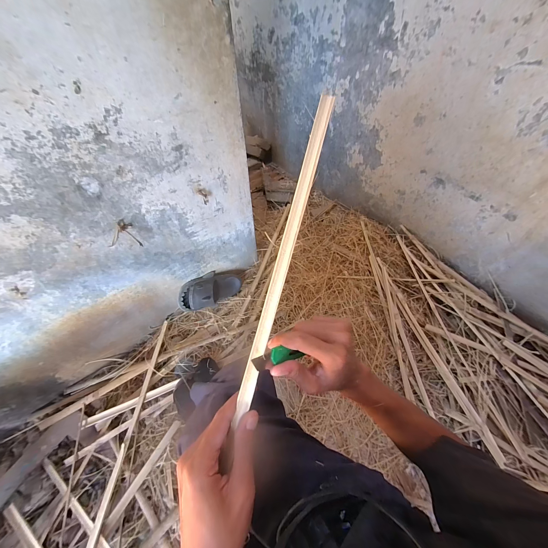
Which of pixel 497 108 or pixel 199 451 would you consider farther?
pixel 497 108

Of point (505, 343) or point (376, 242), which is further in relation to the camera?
point (376, 242)

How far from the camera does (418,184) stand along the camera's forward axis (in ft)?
3.529

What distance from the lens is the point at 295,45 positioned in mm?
1181

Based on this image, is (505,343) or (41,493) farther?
(505,343)

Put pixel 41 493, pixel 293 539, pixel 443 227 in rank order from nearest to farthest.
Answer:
pixel 293 539
pixel 41 493
pixel 443 227

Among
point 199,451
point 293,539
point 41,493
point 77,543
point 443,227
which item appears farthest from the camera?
point 443,227

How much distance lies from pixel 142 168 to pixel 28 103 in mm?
211

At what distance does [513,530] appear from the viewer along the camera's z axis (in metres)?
0.211

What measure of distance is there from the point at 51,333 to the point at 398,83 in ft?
4.951

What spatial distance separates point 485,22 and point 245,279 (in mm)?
1172

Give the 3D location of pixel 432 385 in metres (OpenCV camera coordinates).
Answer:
(0.597, 0.418, 0.892)

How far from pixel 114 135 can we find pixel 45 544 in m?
1.124

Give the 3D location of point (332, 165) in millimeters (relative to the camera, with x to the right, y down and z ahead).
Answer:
(349, -645, 1410)

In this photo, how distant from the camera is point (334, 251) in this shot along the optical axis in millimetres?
1184

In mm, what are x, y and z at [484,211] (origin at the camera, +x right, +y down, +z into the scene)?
(821, -243, 928)

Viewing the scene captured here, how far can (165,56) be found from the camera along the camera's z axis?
0.490m

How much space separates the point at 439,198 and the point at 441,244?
232 mm

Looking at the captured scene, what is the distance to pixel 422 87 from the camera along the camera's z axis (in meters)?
0.883

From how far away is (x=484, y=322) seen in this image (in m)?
0.965

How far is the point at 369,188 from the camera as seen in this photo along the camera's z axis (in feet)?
4.182

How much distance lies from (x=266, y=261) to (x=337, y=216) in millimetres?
501

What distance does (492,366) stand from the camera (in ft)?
2.893
